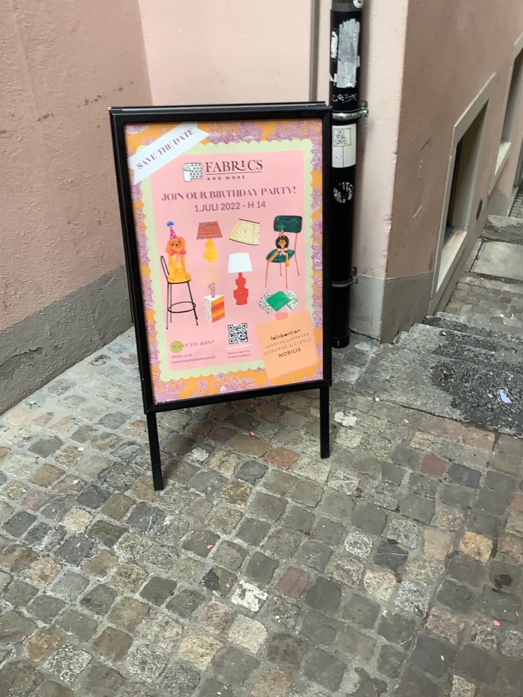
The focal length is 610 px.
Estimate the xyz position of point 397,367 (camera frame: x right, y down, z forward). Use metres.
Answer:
(0.59, 0.08, 2.65)

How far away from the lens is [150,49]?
7.87 feet

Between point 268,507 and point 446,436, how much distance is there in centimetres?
76

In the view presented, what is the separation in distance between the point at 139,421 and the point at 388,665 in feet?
3.94

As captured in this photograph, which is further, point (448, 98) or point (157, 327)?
point (448, 98)

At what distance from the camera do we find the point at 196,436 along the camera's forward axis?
2.23 m

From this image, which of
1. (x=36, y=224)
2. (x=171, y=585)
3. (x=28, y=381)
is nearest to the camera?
(x=171, y=585)

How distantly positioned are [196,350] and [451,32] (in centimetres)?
203

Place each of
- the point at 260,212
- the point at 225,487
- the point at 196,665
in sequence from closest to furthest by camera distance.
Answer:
1. the point at 196,665
2. the point at 260,212
3. the point at 225,487

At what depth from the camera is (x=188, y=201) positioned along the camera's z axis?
1.78 metres

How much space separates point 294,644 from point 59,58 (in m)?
1.98

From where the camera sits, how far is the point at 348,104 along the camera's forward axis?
7.26 ft

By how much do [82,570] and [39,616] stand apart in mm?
162

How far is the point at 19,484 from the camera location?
6.50ft

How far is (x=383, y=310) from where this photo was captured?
282cm

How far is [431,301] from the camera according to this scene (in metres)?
3.83

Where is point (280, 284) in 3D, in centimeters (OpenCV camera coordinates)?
(6, -20, 192)

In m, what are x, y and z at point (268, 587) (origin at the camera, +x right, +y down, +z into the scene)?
(0.02, 0.66, 1.68)

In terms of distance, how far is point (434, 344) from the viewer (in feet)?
9.41

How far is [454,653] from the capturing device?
154cm

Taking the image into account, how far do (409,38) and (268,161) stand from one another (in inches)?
30.7

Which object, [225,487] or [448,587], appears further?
[225,487]

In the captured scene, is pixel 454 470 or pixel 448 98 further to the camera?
pixel 448 98
